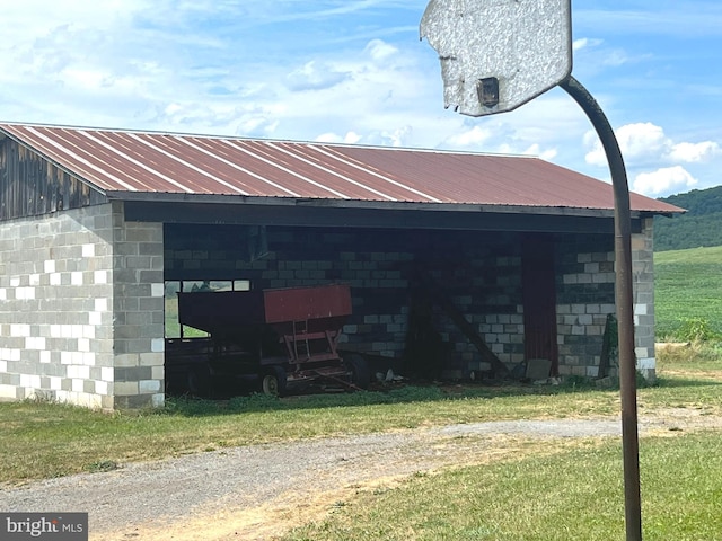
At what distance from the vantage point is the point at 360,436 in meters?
15.4

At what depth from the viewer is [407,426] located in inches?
649

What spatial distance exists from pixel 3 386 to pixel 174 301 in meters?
16.7

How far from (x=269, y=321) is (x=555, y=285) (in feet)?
23.7

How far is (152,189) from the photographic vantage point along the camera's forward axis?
1802 centimetres

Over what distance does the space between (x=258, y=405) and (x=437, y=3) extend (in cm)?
1392

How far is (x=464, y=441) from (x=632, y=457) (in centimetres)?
806

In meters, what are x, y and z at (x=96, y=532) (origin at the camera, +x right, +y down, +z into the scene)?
(-2.31, 2.29, 9.80)

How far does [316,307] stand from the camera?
2308 cm

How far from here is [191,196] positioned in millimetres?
18359

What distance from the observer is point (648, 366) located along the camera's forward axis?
23984mm

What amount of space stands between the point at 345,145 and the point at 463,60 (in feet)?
69.2

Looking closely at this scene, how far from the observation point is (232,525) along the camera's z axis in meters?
9.95

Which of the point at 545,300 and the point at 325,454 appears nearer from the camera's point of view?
the point at 325,454

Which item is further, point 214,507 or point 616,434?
point 616,434

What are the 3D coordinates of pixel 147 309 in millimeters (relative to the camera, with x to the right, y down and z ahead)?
(-3534, 643, 18562)

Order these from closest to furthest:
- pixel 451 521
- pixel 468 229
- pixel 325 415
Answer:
pixel 451 521, pixel 325 415, pixel 468 229

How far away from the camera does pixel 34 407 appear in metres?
20.3

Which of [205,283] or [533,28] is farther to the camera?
[205,283]

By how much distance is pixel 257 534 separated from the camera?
31.4ft

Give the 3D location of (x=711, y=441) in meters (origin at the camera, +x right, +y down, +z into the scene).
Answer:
(4.17, 2.04, 13.38)

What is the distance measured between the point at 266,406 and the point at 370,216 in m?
4.10

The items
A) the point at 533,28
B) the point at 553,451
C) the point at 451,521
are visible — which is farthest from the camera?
the point at 553,451
